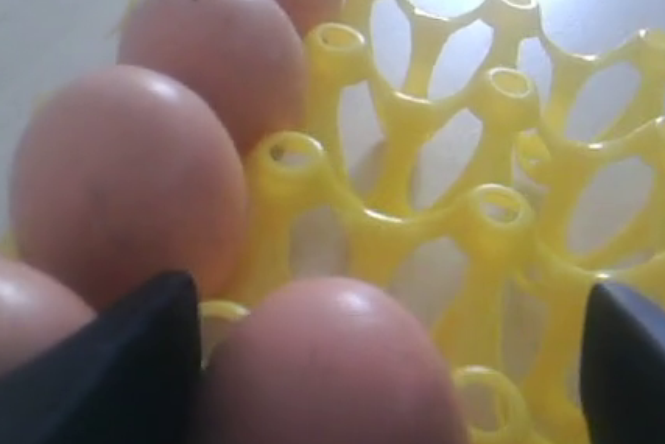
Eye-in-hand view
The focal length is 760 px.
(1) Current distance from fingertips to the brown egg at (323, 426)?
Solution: About 2.7cm
